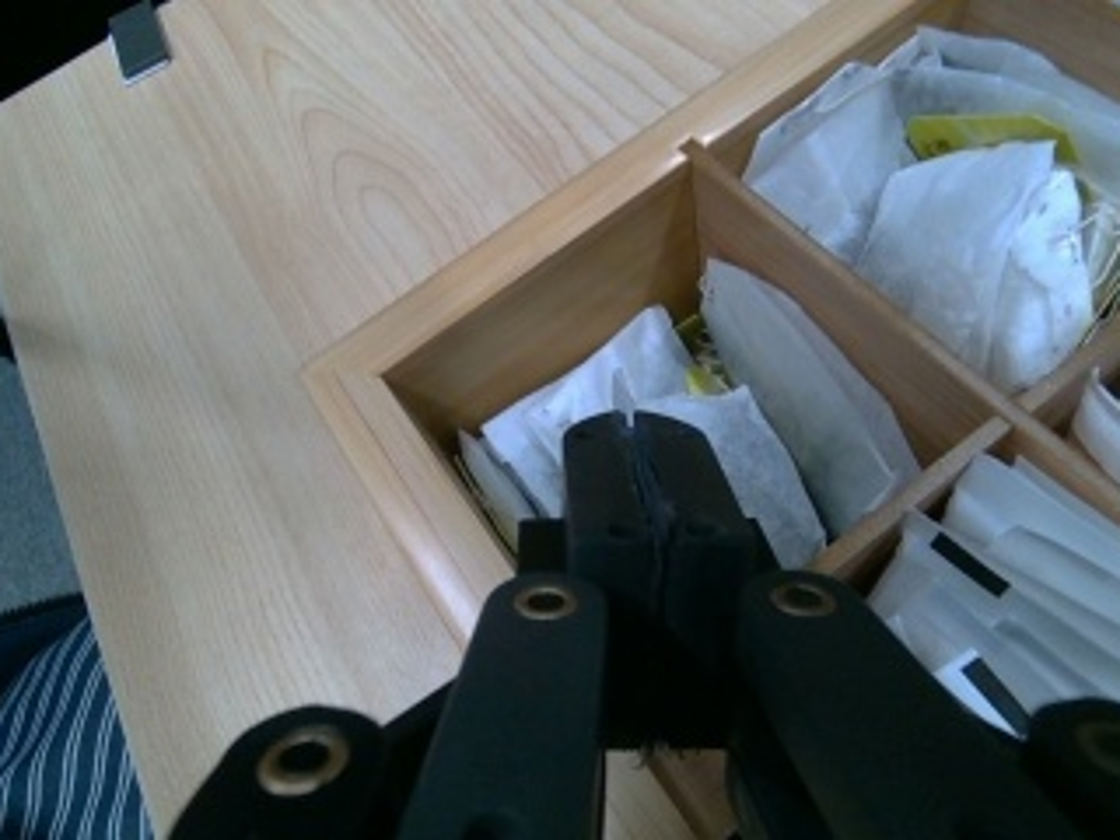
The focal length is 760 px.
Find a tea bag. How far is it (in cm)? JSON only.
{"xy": [831, 418], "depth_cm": 12.8}
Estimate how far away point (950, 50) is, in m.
0.140
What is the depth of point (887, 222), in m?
0.142
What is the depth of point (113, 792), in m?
0.262
